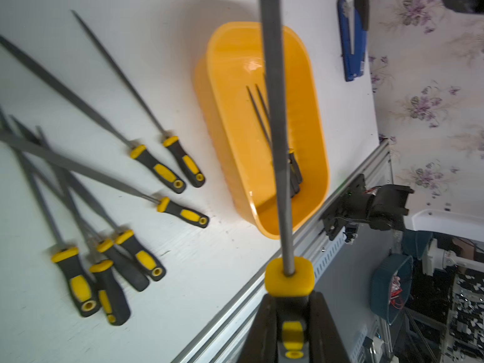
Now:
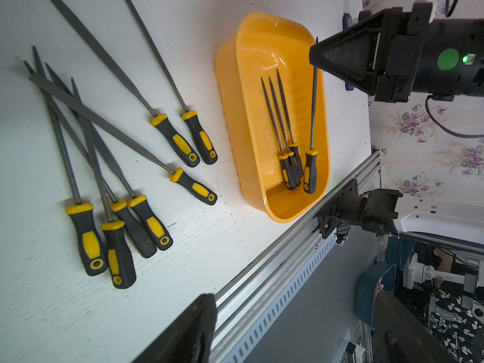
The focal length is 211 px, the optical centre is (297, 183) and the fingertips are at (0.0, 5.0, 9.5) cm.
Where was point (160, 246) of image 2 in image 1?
[153, 277]
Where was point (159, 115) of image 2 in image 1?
[138, 147]
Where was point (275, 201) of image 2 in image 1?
[268, 216]
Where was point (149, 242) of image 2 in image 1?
[140, 276]
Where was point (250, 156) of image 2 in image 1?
[237, 177]
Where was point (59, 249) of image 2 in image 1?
[50, 296]
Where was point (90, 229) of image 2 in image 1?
[78, 273]
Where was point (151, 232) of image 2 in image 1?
[142, 266]
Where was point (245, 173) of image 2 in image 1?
[235, 191]
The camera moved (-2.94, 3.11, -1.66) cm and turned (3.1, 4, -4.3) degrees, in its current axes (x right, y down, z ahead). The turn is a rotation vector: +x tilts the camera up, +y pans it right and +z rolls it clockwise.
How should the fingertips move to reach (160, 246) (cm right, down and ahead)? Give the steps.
Match in image 1: (153, 277)
Lens distortion: small
Corrected for the turn = (153, 277) rotated by (-3.1, -4, 4.3) degrees = (118, 284)
Shift in x = 118 - 160 = -42 px
Pixels from centre = 118 - 297 = -179 px
Depth = (focal length * move right - pixels from centre * move ahead) / shift = (211 * (-2.94) - (-179) * (-1.66)) / (-42) = (-620.34 - 297.14) / (-42) = -917.48 / (-42) = 21.8 cm
Right of the camera ~ -14.2 cm
Down from the camera ~ 6.1 cm
From the fingertips = (right, down, depth) - fingertips = (-14.2, 6.1, 21.8) - (0.0, 5.0, 9.5) = (-14.2, 1.1, 12.3) cm
Is that point where the fingertips would close? no
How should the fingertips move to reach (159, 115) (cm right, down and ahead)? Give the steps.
Match in image 1: (138, 147)
Lens distortion: small
Corrected for the turn = (138, 147) rotated by (-3.1, -4, 4.3) degrees = (118, 144)
Shift in x = 118 - 159 = -41 px
Pixels from centre = 118 - 297 = -179 px
Depth = (focal length * move right - pixels from centre * move ahead) / shift = (211 * (-2.94) - (-179) * (-1.66)) / (-41) = (-620.34 - 297.14) / (-41) = -917.48 / (-41) = 22.4 cm
Right of the camera ~ -14.6 cm
Down from the camera ~ -6.7 cm
From the fingertips = (right, down, depth) - fingertips = (-14.6, -6.7, 22.4) - (0.0, 5.0, 9.5) = (-14.6, -11.7, 12.9) cm
Is that point where the fingertips would close? no
